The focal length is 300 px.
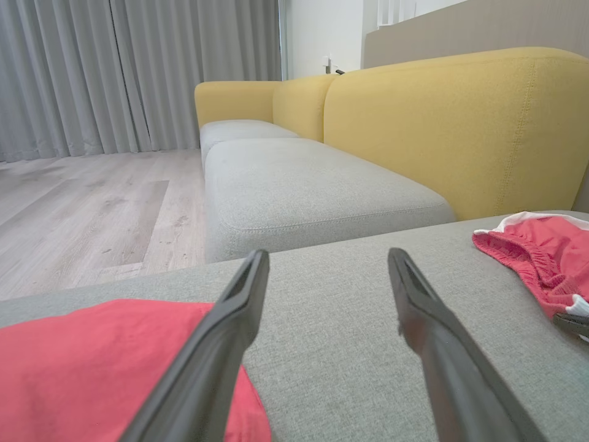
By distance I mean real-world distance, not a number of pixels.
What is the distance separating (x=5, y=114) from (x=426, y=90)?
137.37 inches

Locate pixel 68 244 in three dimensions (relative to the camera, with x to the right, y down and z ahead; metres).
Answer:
(-0.908, 0.097, 1.279)

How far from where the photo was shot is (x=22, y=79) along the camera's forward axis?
2.70 meters

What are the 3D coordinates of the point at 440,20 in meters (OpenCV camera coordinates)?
(0.560, -0.772, 1.109)

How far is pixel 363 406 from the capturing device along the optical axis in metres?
0.18

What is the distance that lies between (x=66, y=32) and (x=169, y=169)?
5.165 ft

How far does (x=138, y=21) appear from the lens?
9.253 ft

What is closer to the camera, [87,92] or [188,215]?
[188,215]

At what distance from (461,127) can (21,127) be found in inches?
140.24

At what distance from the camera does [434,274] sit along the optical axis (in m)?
0.31

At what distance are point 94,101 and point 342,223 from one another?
3.20 meters

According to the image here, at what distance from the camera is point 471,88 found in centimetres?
67.7

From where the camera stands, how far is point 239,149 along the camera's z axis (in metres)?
1.16

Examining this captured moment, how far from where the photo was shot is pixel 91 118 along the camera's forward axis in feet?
9.73

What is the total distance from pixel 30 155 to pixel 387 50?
10.520 feet

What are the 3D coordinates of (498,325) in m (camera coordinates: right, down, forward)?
(0.172, 0.088, 0.230)

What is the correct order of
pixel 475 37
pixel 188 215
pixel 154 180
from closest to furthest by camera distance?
pixel 475 37, pixel 188 215, pixel 154 180

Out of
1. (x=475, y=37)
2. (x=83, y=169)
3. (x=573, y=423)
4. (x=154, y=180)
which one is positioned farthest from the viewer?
(x=83, y=169)

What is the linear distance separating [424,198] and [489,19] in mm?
714

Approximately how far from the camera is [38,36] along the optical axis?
2.67m

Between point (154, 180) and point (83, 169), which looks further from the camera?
point (83, 169)

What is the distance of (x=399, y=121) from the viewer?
0.94m
